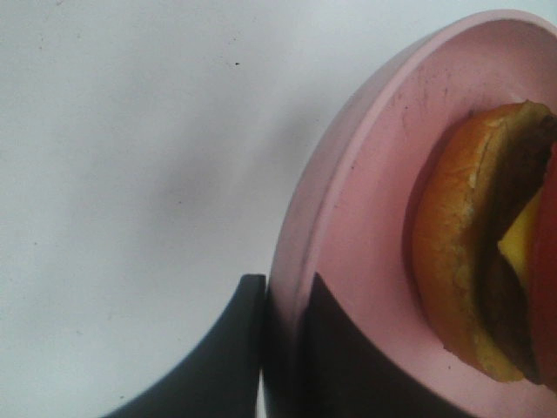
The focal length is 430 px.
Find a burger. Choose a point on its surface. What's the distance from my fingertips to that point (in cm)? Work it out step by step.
Where the fingertips would meet: at (279, 304), depth ~ 12.0 cm
Burger: at (487, 271), depth ~ 13.4 cm
Forward = object depth - fingertip depth = 13.4 - 12.0 = 1.4 cm
Right of the fingertips ~ 6.4 cm
Down from the fingertips ~ -0.7 cm
Distance = sqrt(forward**2 + right**2 + down**2) = sqrt(1.4**2 + 6.4**2 + (-0.7)**2) = 6.6 cm
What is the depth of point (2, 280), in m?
0.202
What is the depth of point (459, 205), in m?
0.135
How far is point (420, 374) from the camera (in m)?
0.157
